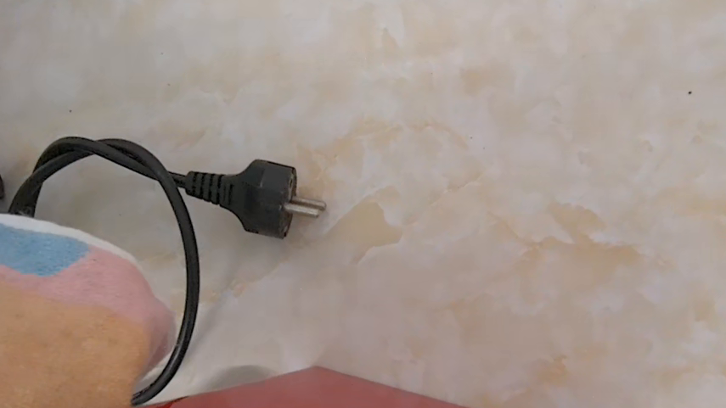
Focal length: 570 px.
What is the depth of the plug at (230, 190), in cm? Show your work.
Actual size ≈ 8.0 cm
Edge pixels: (174, 178), (323, 210)
Apparent size = sqrt((323 - 174)^2 + (210 - 178)^2) = 152 px
Depth = focal length * actual size / apparent size = 570 * 8.0 / 152 = 30.0 cm
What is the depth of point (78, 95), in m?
0.362
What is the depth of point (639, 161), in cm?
29.3
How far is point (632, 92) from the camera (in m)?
0.299
